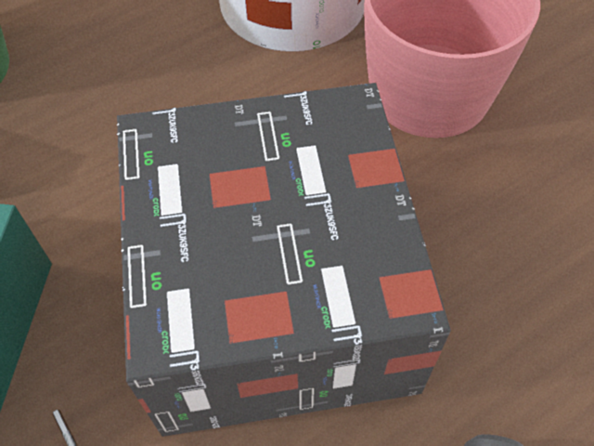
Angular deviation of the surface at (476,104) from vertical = 8 degrees
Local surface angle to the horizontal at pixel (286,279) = 0 degrees
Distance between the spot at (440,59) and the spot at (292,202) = 10.0 cm
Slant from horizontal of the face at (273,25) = 89 degrees
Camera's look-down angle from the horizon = 58 degrees
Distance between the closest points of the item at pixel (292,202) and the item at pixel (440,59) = 2.8 cm
